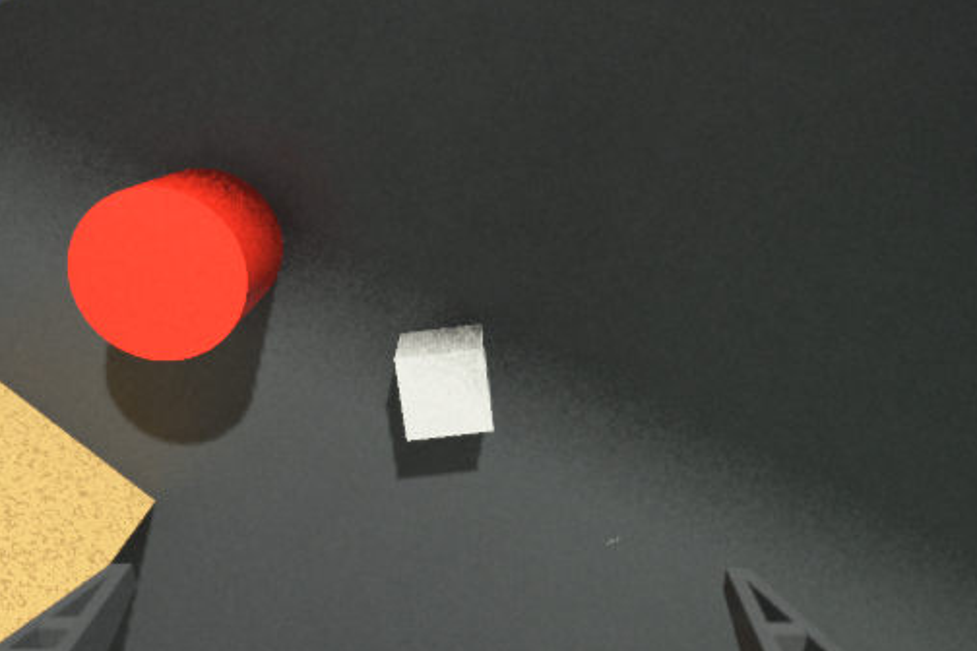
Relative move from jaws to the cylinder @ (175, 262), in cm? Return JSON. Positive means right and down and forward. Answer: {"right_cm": -6.8, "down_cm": -2.1, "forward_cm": 9.1}
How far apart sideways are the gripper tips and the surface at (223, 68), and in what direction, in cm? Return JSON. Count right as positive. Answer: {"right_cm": -6.6}
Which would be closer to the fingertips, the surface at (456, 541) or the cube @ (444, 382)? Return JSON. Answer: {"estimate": "cube @ (444, 382)"}
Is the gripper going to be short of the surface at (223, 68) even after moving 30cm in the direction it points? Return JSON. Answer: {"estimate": false}
